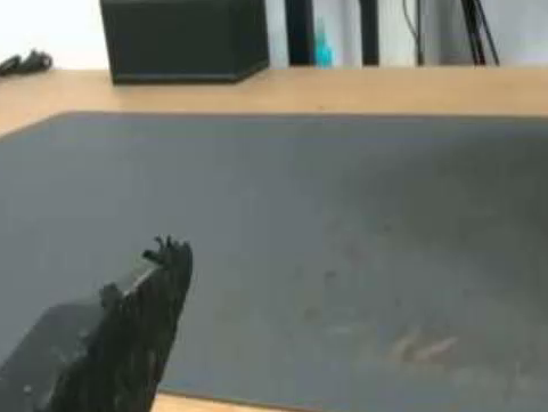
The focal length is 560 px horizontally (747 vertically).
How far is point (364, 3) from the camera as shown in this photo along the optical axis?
1.48 meters

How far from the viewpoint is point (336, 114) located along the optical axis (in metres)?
0.61

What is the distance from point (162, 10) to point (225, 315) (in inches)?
23.03

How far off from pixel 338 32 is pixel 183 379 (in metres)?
1.17

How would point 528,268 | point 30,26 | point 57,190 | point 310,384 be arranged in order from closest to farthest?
point 310,384 < point 528,268 < point 57,190 < point 30,26

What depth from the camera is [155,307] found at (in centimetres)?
11.5

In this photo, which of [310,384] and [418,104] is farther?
[418,104]

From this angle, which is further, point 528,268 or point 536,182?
point 536,182

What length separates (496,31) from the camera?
2755mm

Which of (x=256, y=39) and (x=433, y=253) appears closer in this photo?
(x=433, y=253)

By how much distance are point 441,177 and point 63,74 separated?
76.6cm

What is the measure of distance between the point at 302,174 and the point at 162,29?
17.21 inches

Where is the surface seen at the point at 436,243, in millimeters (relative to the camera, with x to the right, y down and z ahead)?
(102, 17, 335)

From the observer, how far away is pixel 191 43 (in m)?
0.82

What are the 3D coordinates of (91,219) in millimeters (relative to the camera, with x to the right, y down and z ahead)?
(-130, 9, 442)

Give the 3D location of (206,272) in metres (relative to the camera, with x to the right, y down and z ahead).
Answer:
(-0.038, 0.030, 0.347)

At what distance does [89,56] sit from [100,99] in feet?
0.90

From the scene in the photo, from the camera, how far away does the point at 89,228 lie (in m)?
0.43

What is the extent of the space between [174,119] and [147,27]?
0.22 m

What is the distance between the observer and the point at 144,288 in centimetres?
11.1

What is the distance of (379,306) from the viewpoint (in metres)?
0.29

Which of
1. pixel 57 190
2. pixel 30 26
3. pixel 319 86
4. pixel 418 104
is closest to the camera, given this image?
pixel 57 190

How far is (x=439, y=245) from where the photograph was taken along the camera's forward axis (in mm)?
332
